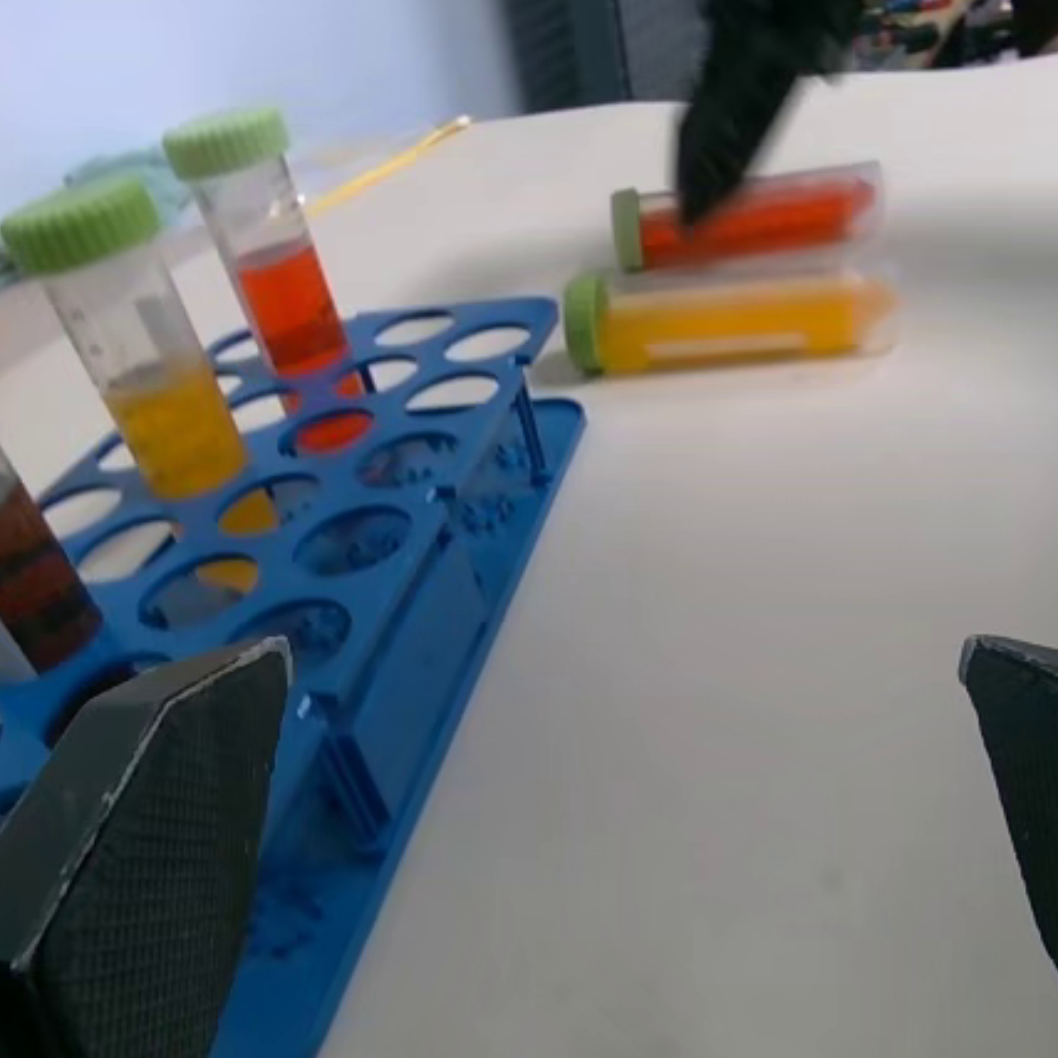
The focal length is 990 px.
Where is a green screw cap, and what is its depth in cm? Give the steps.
Location: (92, 221)
Edges: (12, 251), (151, 199)
Size in pixels = √((151 − 12)² + (251 − 199)²) = 148 px
Actual size ≈ 3.3 cm
Depth = focal length × actual size ÷ size in pixels = 990 × 3.3 ÷ 148 = 22.1 cm
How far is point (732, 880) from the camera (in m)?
0.18
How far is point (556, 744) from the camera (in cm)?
22.0
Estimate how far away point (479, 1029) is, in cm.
16.8
